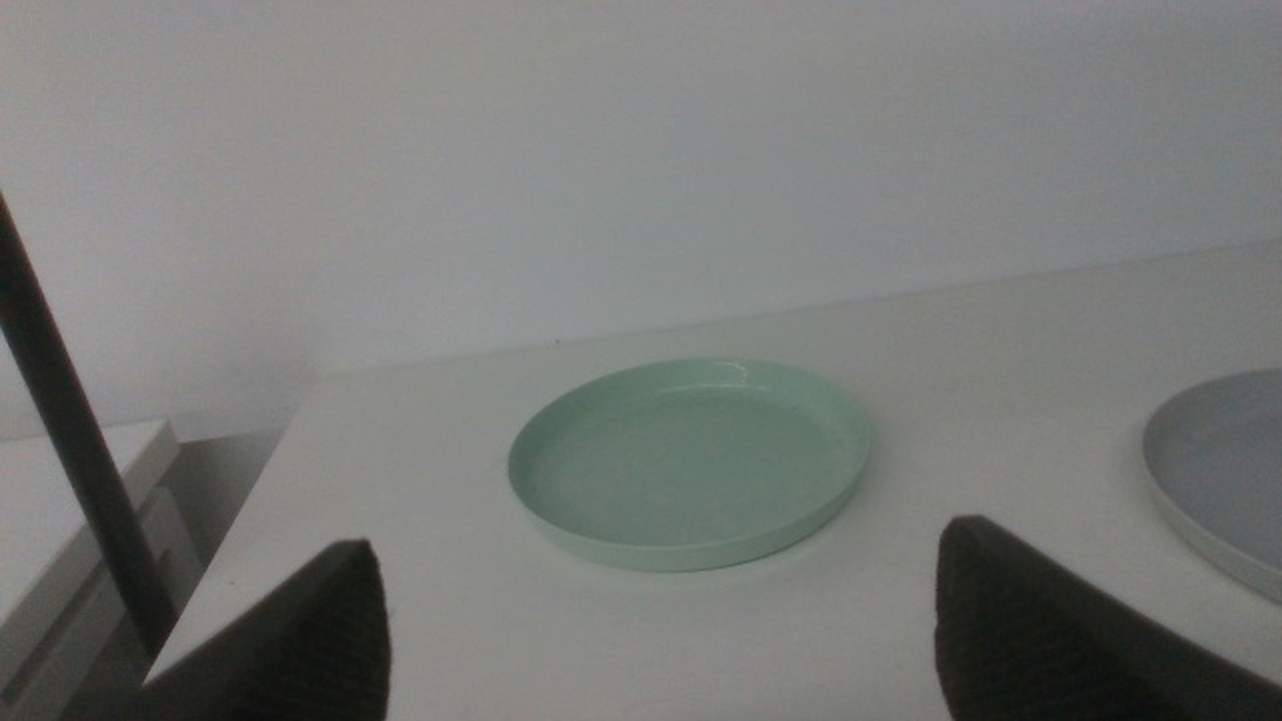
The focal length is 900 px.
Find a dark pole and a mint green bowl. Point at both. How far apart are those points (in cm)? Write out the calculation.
Dark pole: pixel (73, 441), depth ≈ 38.8 cm
Mint green bowl: pixel (690, 459), depth ≈ 47.0 cm
Gap across the image ≈ 26.7 cm
Depth gap = 47.0 − 38.8 = 8.2 cm
Total distance = √(gap across the image² + depth gap²) = √(26.7² + 8.2²) = 27.9 cm
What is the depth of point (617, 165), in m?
0.58
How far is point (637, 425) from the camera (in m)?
0.51
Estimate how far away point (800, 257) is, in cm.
61.6
